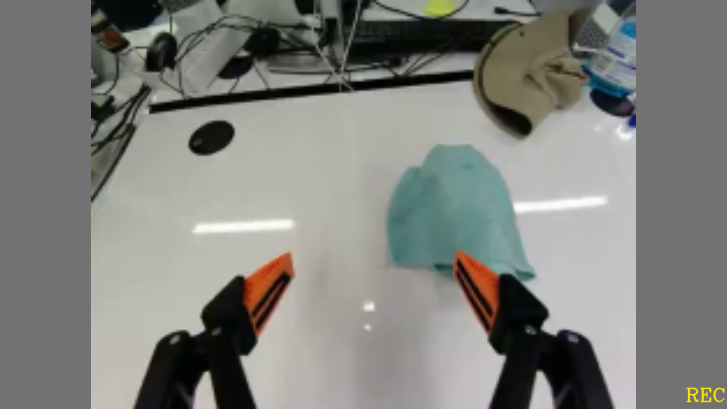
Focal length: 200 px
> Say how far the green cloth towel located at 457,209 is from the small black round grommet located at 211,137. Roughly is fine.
0.45m
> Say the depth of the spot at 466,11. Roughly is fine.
0.53m
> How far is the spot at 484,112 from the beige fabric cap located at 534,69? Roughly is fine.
0.13m
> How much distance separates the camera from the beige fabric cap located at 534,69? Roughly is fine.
0.38m
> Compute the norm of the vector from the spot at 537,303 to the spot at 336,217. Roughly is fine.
0.25m
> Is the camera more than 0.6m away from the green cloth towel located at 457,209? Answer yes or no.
no
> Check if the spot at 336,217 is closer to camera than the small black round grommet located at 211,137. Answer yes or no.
yes
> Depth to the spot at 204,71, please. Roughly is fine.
0.42m
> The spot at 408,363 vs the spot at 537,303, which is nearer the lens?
the spot at 537,303
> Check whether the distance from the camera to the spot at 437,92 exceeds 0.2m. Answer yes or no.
yes
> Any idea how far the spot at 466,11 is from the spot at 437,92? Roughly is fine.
0.34m
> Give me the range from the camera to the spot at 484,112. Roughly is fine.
0.38m
